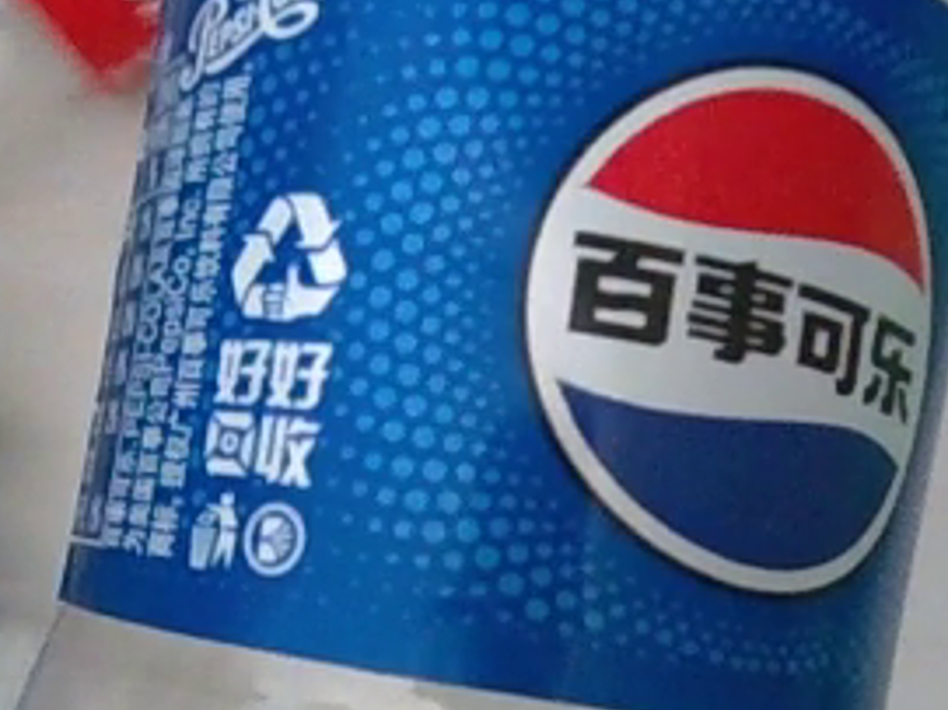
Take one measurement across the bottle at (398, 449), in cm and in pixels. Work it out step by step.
Real size ≈ 4.7 cm
Endpoints: (103, 398), (913, 540)
Apparent size = √((913 − 103)² + (540 − 398)²) = 822 px
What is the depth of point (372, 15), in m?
0.07
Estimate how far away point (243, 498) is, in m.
0.07
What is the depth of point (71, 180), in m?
0.34
